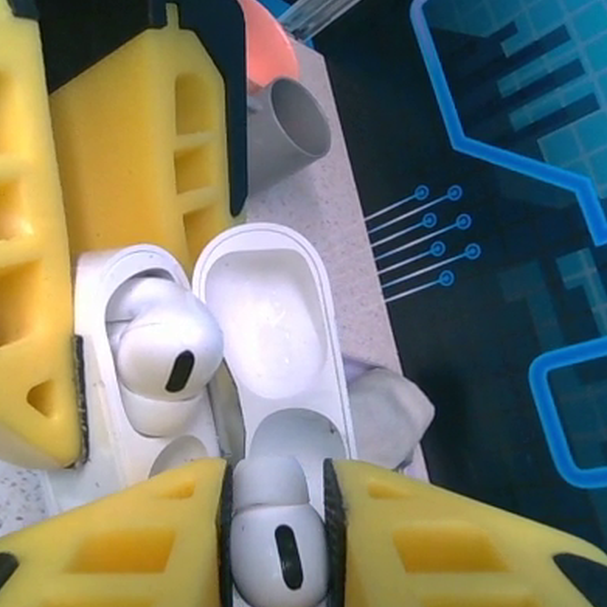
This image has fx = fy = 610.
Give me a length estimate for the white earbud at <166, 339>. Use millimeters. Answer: It comes to about 23 mm.
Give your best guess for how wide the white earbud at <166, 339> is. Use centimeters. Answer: I'd put it at 1.5 cm.
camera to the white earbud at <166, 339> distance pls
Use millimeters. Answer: About 83 mm from the camera.
